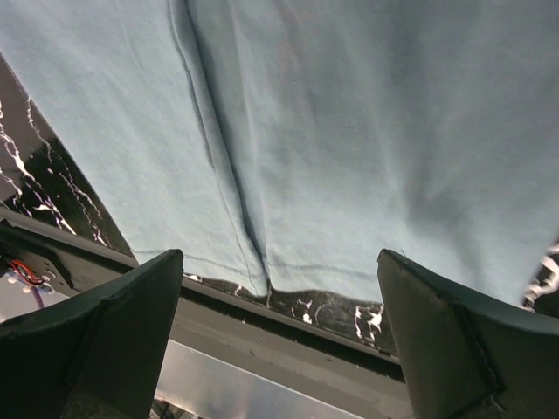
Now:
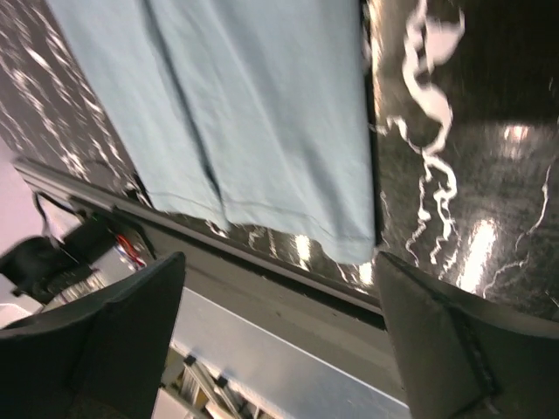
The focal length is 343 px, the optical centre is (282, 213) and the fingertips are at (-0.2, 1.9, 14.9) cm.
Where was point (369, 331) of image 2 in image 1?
[370, 376]
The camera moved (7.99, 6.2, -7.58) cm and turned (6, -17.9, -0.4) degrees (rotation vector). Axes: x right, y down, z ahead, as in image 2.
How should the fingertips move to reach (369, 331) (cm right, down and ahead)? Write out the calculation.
In image 1: (370, 376)
Lens distortion: small
Without the rotation = (370, 376) rotated by (-6, 17.9, 0.4) degrees = (508, 453)
Parallax in x = 508 - 369 = 139 px
Pixels from centre = 508 - 282 = 226 px
Depth = (focal length * move right - pixels from centre * move ahead) / parallax = (343 * 7.99 - 226 * (-7.58)) / 139 = (2740.57 - (-1713.08)) / 139 = 4453.65 / 139 = 32.0 cm
Right of the camera = (x - centre x) * depth / focal length = (369 - 282) * 32.0 / 343 = 8.1 cm
Down from the camera = (y - centre y) * depth / focal length = (331 - 213) * 32.0 / 343 = 11.0 cm
From the fingertips = (right, down, depth) - fingertips = (8.1, 11.0, 32.0) - (-0.2, 1.9, 14.9) = (8.3, 9.1, 17.1) cm
Is that point where the fingertips would close? no
